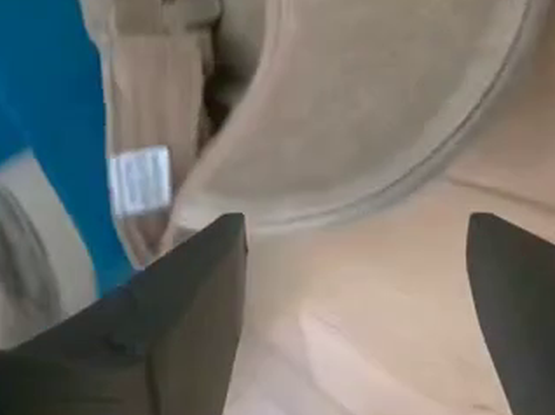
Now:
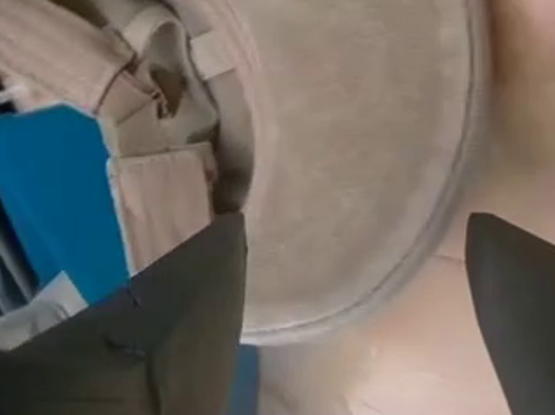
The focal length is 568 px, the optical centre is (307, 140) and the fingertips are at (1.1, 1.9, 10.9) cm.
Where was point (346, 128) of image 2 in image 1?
[378, 25]
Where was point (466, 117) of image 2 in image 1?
[521, 24]
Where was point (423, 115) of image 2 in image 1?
[472, 18]
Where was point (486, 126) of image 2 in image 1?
[537, 37]
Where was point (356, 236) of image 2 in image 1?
[373, 138]
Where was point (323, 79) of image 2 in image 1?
out of view
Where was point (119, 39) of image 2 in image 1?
out of view
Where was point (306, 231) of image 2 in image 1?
[314, 127]
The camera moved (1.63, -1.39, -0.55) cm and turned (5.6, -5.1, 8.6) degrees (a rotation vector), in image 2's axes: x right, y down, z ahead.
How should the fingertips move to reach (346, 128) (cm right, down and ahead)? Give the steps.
Match in image 1: (378, 25)
Lens distortion: small
Corrected for the turn = (378, 25) rotated by (-5.6, 5.1, -8.6) degrees = (414, 67)
Shift in x = 414 - 346 = 68 px
Pixels from centre = 414 - 307 = 107 px
Depth = (focal length * move right - pixels from centre * move ahead) / shift = (568 * 1.63 - 107 * (-0.55)) / 68 = (925.84 - (-58.85)) / 68 = 984.69 / 68 = 14.5 cm
Right of the camera = (x - centre x) * depth / focal length = (346 - 307) * 14.5 / 568 = 1.0 cm
Down from the camera = (y - centre y) * depth / focal length = (128 - 140) * 14.5 / 568 = -0.3 cm
Offset = (right, down, depth) - fingertips = (1.0, -0.3, 14.5) - (1.1, 1.9, 10.9) = (-0.1, -2.2, 3.6) cm
Between the fingers? no
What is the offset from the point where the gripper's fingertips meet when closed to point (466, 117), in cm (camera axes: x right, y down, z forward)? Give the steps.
Match in image 1: (521, 24)
Lens distortion: small
Corrected for the turn = (521, 24) rotated by (-5.6, 5.1, -8.6) degrees = (560, 43)
Shift in x = 560 - 466 = 94 px
Pixels from centre = 560 - 307 = 253 px
Depth = (focal length * move right - pixels from centre * move ahead) / shift = (568 * 1.63 - 253 * (-0.55)) / 94 = (925.84 - (-139.15)) / 94 = 1064.99 / 94 = 11.3 cm
Right of the camera = (x - centre x) * depth / focal length = (466 - 307) * 11.3 / 568 = 3.2 cm
Down from the camera = (y - centre y) * depth / focal length = (117 - 140) * 11.3 / 568 = -0.5 cm
Offset = (right, down, depth) - fingertips = (3.2, -0.5, 11.3) - (1.1, 1.9, 10.9) = (2.1, -2.4, 0.4) cm
Between the fingers? no
